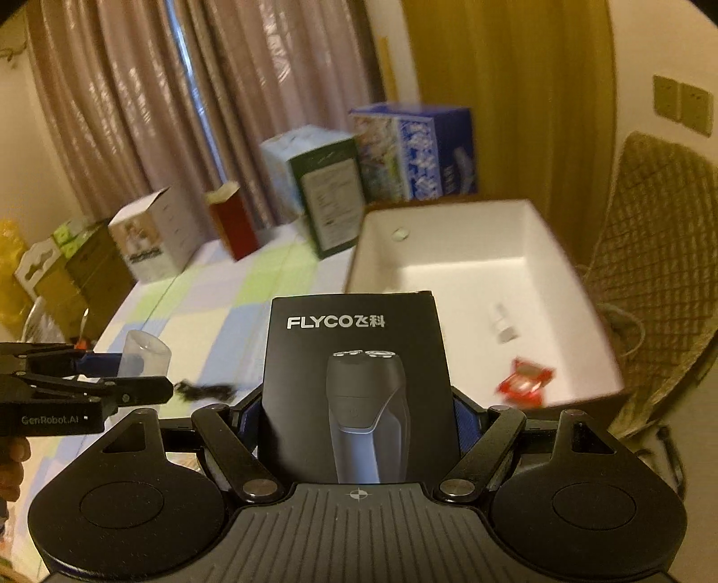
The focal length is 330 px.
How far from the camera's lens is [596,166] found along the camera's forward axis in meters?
0.62

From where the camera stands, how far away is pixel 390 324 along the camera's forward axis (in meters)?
0.13

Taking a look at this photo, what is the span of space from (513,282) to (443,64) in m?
0.44

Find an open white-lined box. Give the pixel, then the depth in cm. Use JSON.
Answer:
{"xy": [471, 269], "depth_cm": 49.8}

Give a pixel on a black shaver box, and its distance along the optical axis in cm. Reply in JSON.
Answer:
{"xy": [357, 386], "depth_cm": 11.3}

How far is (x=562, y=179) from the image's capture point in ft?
2.16

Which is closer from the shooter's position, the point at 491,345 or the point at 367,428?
the point at 367,428

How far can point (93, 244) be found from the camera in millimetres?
1089

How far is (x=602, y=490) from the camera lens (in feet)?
0.15

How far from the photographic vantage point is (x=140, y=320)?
59.9 cm

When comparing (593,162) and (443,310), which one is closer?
(443,310)

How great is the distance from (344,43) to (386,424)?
149.0cm

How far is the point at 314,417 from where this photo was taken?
0.11 metres

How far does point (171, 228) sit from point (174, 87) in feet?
3.31

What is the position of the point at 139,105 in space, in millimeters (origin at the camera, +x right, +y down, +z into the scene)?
(-1044, -982, 1126)

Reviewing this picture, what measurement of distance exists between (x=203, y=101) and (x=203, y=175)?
371 millimetres

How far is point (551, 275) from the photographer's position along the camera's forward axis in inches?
14.42

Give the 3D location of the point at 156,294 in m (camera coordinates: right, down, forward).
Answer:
(-0.454, -0.036, 0.660)

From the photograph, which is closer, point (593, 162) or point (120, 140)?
point (593, 162)
